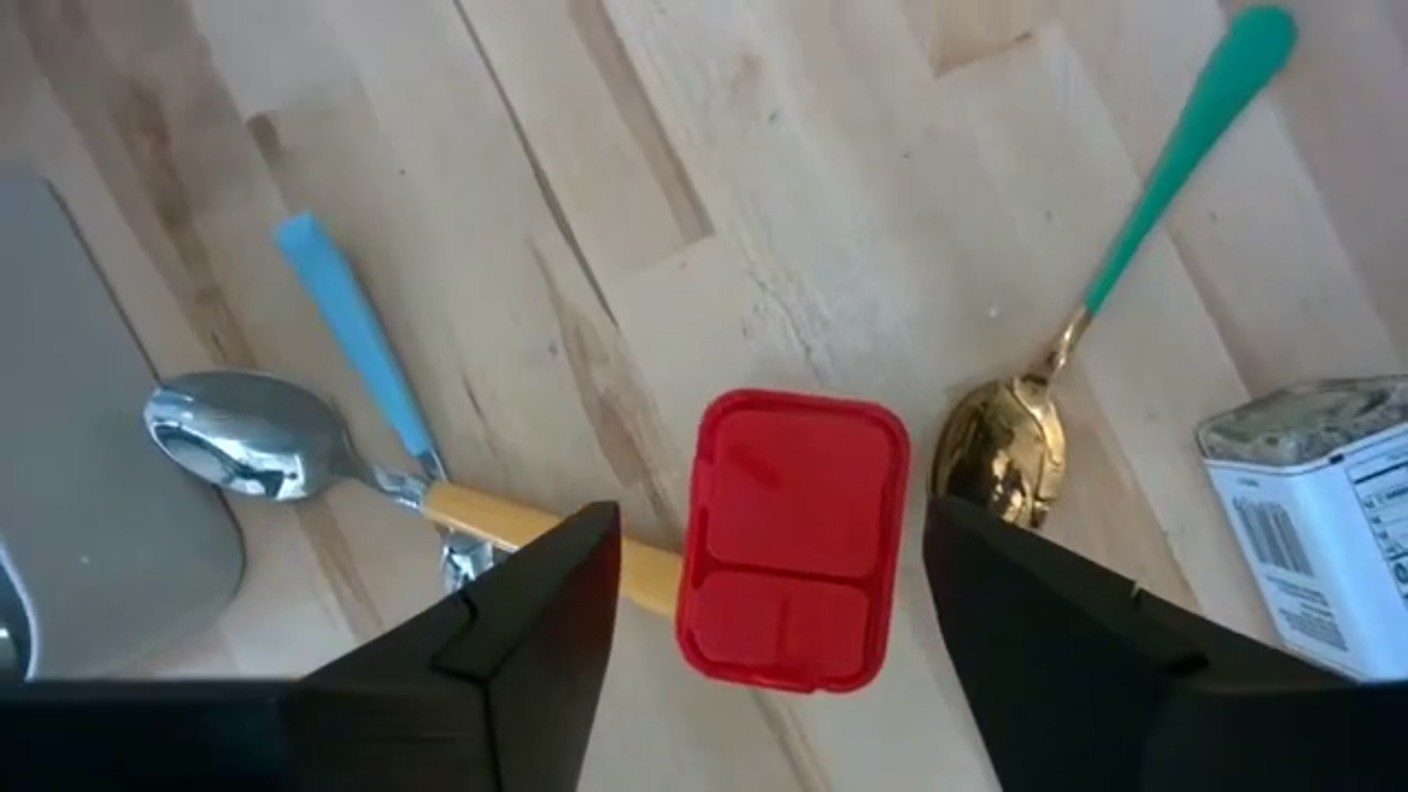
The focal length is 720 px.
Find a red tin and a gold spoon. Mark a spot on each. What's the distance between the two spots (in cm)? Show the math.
Red tin: at (795, 535), depth ≈ 15.7 cm
Gold spoon: at (1002, 449), depth ≈ 21.2 cm
Difference in the image plane ≈ 7.0 cm
Depth difference = 21.2 - 15.7 = 5.5 cm
Straight-line distance = √(difference in the image plane² + depth difference²) = √(7.0² + 5.5²) = 8.9 cm
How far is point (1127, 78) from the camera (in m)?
0.229
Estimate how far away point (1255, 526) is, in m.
0.212
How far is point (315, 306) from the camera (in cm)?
24.7
